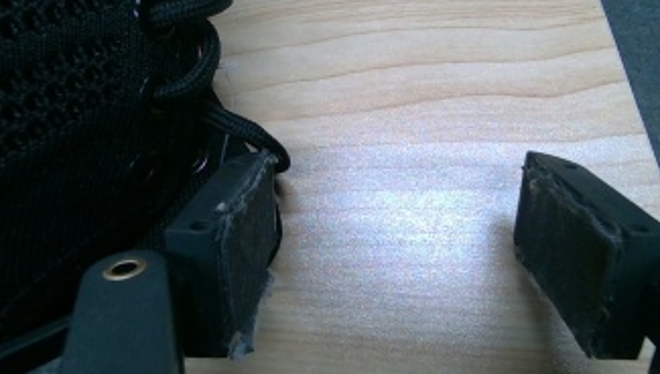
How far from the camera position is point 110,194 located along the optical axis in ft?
0.317

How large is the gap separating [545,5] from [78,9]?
138 mm

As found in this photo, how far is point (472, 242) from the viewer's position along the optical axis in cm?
11.1

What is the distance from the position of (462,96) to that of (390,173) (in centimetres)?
3.4

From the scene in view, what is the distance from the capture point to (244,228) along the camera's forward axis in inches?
3.00

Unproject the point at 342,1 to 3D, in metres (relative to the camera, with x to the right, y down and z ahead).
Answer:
(0.004, -0.066, 0.153)

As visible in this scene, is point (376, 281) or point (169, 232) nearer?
point (169, 232)

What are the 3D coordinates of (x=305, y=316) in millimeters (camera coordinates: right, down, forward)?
(-6, 31, 107)

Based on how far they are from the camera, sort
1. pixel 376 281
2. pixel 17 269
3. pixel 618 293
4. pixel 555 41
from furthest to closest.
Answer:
pixel 555 41
pixel 376 281
pixel 17 269
pixel 618 293

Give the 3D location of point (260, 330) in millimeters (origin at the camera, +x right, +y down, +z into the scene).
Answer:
(-16, 34, 107)

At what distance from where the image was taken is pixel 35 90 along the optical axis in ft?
0.255

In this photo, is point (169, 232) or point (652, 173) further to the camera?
point (652, 173)

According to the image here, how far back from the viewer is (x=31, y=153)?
79mm

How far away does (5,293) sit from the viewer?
0.085 m

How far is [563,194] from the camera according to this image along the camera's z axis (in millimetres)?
75

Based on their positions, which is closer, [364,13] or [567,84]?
[567,84]

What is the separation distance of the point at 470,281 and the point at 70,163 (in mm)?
90

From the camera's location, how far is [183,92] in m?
0.099

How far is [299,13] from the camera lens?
0.153 meters

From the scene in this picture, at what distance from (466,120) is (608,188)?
0.057 m

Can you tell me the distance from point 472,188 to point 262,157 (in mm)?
59

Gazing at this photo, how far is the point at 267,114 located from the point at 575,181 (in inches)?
3.47

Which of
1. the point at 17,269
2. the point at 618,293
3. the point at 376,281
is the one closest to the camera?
the point at 618,293
